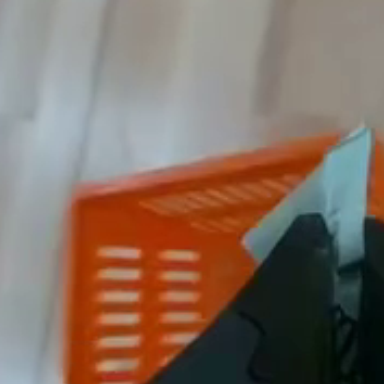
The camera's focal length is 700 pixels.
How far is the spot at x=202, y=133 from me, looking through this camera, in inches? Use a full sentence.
The range from the camera to the spot at x=202, y=133 is 10.7 inches.
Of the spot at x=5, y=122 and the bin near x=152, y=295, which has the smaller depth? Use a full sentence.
Comparing the spot at x=5, y=122 with the bin near x=152, y=295, the nearer to the camera is the bin near x=152, y=295.
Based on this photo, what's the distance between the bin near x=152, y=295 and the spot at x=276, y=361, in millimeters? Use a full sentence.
The actual distance between the bin near x=152, y=295 and the spot at x=276, y=361 is close to 179 millimeters.
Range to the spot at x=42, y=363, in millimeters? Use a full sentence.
Relative to the camera, the spot at x=42, y=363 sits at a depth of 317 millimeters.
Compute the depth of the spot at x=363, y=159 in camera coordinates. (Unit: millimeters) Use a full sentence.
From the viewpoint of this photo, the spot at x=363, y=159 is 105 millimeters away.
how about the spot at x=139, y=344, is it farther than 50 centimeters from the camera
no
